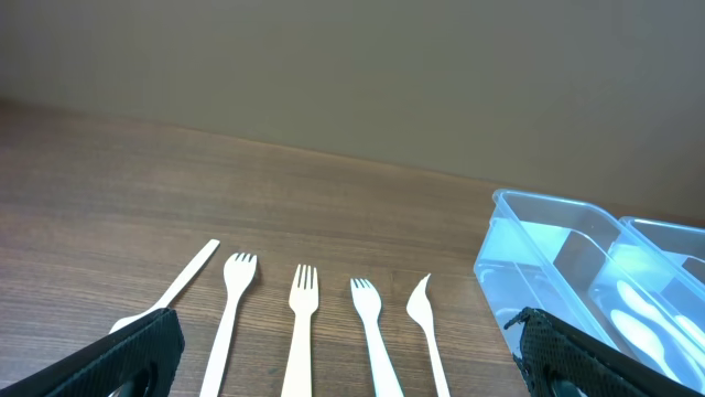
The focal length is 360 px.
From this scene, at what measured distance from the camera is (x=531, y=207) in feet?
1.238

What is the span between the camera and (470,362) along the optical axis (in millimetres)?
304

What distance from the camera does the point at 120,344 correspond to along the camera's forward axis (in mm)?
72

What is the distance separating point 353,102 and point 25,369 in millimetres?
486

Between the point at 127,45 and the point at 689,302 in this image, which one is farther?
the point at 127,45

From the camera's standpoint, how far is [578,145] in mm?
611

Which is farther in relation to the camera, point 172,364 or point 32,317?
point 32,317

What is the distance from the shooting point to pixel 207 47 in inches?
21.04

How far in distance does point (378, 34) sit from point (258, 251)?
36.0 cm

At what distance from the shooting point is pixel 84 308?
10.80 inches

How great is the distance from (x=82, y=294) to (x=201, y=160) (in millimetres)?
262

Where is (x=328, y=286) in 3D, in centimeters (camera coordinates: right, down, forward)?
(-2.4, 8.4, 34.8)

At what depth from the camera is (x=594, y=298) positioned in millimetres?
387

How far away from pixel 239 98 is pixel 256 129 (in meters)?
0.056

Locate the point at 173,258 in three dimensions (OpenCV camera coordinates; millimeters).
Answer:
(-170, 56, 338)

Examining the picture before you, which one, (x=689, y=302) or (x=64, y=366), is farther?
(x=689, y=302)

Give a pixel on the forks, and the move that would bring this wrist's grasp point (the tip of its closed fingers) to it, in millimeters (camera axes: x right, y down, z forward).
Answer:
(302, 320), offset (-42, 68, 208)

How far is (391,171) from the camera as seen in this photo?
61.0cm
